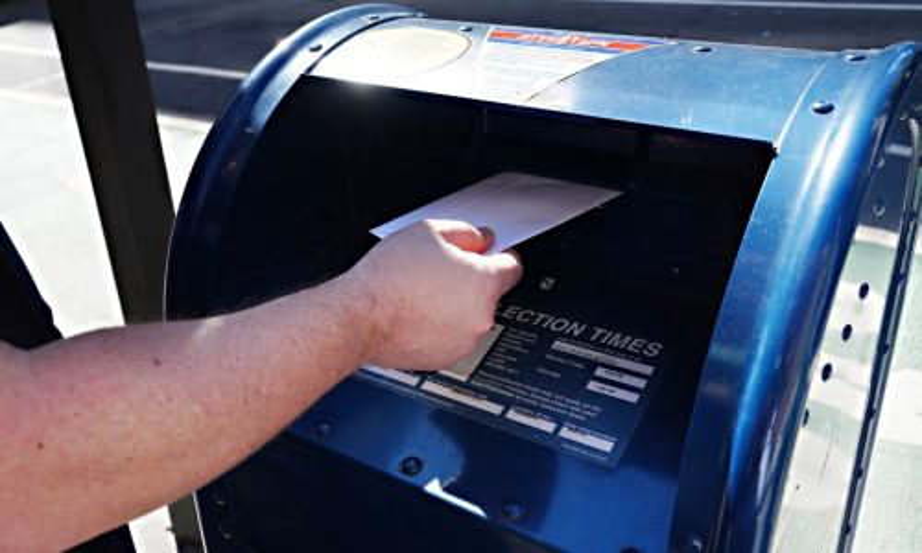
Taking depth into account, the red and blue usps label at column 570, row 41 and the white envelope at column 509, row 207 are 149 mm apart.
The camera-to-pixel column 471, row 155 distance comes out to 1149 mm.
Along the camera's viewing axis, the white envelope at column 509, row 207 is 1052 mm out.
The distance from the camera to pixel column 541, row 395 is 1023 mm.
